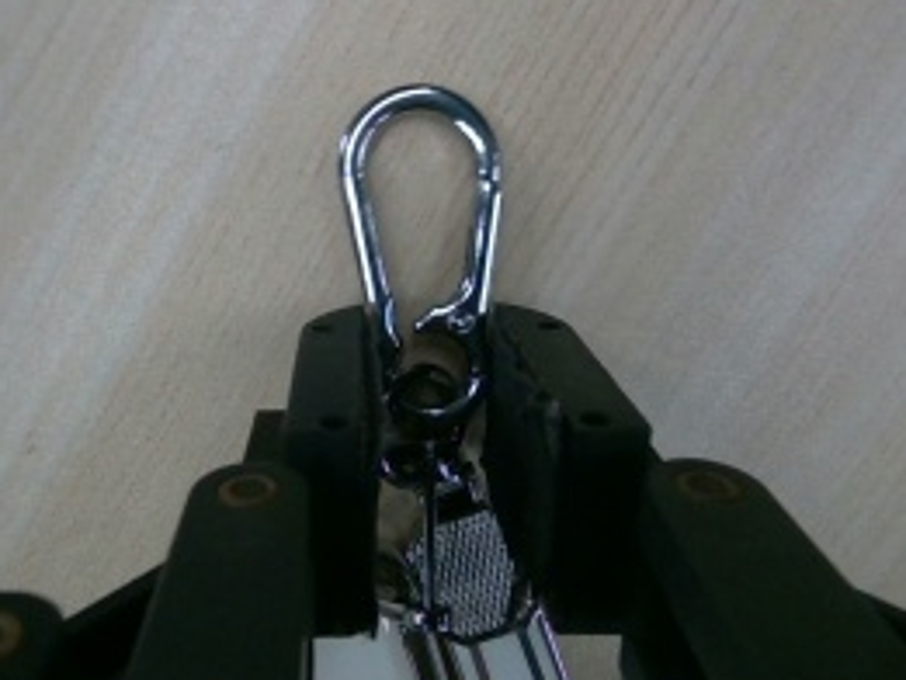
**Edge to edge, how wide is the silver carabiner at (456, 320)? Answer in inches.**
Around 0.7 in.

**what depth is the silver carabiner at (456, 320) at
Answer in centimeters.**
Around 9.1 cm.

